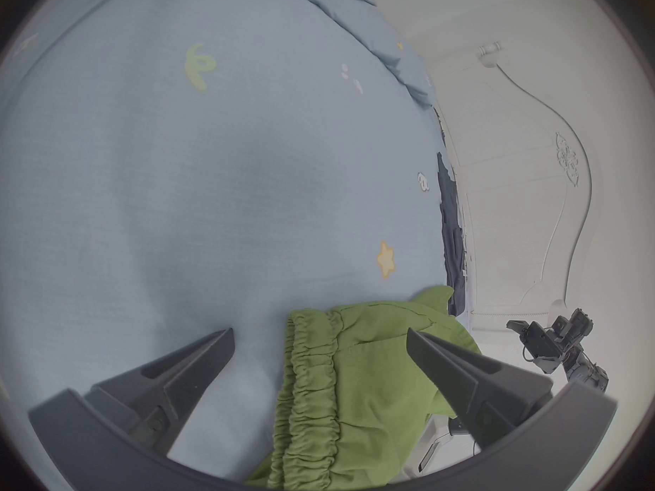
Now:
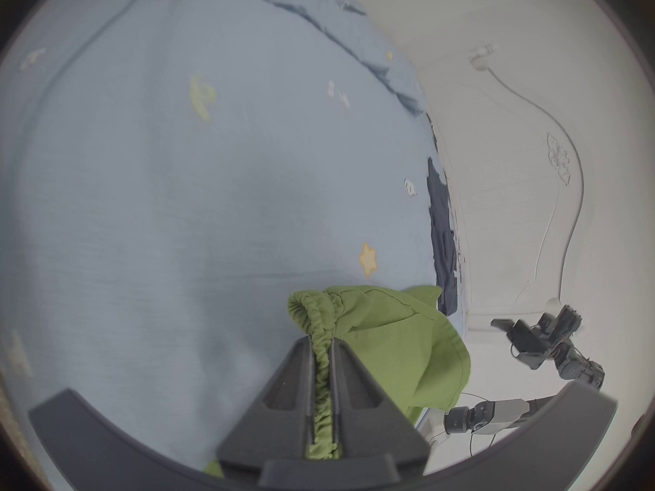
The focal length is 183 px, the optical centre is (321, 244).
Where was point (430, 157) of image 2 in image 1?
[439, 152]
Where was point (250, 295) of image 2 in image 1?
[252, 307]
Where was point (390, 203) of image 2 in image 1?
[404, 198]
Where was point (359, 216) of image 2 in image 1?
[376, 211]
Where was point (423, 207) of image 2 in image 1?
[435, 203]
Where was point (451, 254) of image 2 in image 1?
[461, 252]
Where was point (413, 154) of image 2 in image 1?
[423, 148]
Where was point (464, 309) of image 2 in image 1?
[469, 309]
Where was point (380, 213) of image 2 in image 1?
[396, 209]
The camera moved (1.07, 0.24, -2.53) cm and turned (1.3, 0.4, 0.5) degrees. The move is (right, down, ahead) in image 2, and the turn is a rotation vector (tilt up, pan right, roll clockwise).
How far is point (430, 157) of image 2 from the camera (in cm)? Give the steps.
In image 1: (439, 152)
Lens distortion: too large to triangulate
Depth ≈ 56.2 cm
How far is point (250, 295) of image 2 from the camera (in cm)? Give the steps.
In image 1: (252, 307)
Lens distortion: small
With the camera's turn undone = (252, 307) rotated by (-1.3, -0.4, -0.5) degrees = (251, 312)
Disparity in y = 312 - 295 = 17 px
Pixels from centre = 312 - 244 = 68 px
Depth = (focal length · move down - pixels from centre · move ahead) / disparity = (183 · 0.24 - 68 · (-2.53)) / 17 = (43.92 - (-172.04)) / 17 = 215.96 / 17 = 12.7 cm
